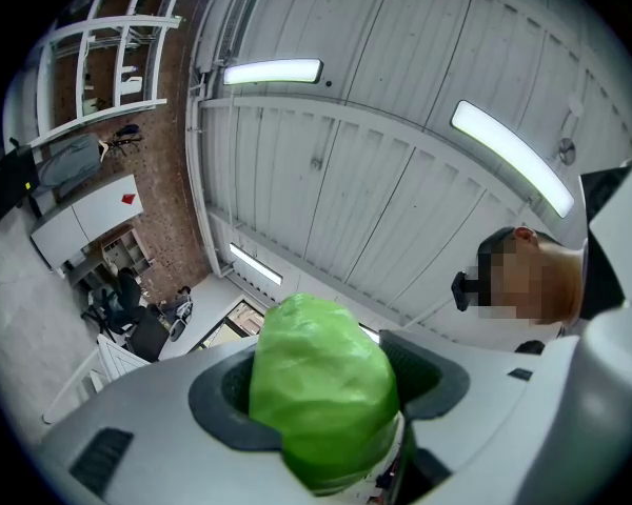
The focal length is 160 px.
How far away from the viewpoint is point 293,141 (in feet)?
5.184

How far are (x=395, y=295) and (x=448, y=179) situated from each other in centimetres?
152.4

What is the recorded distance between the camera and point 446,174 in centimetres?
105.0

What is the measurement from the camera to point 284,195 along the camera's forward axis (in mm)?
2018

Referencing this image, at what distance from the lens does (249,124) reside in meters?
1.708

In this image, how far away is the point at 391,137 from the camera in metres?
1.128

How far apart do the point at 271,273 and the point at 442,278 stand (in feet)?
7.714

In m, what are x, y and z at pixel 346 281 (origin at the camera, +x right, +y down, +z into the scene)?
(0.435, 0.423, 2.258)

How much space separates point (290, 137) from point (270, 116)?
0.404 metres

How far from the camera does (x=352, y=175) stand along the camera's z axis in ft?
4.876

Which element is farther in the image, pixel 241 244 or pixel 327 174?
pixel 241 244

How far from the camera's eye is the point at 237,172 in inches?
87.20

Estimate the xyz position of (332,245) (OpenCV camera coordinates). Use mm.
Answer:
(213, -90, 2063)

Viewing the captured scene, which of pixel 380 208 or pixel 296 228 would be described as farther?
pixel 296 228

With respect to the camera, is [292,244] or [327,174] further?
[292,244]

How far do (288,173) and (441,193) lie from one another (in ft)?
5.483

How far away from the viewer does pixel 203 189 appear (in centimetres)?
290.6

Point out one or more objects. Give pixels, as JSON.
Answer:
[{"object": "green cabbage", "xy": [322, 394]}]
